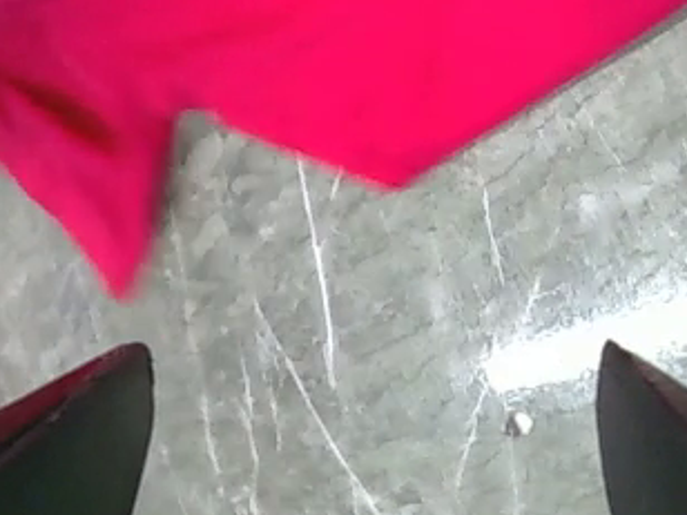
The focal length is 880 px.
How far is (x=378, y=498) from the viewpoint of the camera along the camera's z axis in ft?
1.131

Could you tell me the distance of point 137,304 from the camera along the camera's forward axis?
408 millimetres

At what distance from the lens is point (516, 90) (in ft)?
0.826

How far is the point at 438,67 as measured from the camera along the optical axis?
0.872 feet

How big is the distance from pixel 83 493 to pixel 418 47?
186mm

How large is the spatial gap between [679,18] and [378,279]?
136 mm

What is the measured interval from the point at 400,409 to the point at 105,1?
0.612ft

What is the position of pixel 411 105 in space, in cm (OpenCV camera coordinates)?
(2.2, -4.8, 27.6)

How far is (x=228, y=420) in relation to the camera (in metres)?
0.390

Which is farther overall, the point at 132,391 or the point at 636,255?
the point at 636,255

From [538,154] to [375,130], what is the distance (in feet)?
0.188

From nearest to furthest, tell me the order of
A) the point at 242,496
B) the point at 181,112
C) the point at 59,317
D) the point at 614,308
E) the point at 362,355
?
1. the point at 614,308
2. the point at 362,355
3. the point at 181,112
4. the point at 242,496
5. the point at 59,317

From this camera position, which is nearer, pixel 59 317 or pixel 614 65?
pixel 614 65

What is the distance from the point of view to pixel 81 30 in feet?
1.134

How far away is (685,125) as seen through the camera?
227 mm

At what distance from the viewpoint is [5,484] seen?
0.097 meters

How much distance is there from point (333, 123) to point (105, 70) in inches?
4.28

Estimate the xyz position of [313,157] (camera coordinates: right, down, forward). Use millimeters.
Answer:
(-10, -35, 311)

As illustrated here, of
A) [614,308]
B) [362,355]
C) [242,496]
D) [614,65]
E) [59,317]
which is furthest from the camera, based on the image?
[59,317]

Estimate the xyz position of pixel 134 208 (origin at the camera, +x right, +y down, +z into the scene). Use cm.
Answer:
(-8.8, -2.1, 37.8)

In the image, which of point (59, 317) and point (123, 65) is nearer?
point (123, 65)

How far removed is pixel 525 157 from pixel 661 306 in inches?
2.33

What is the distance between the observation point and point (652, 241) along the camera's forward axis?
0.795ft
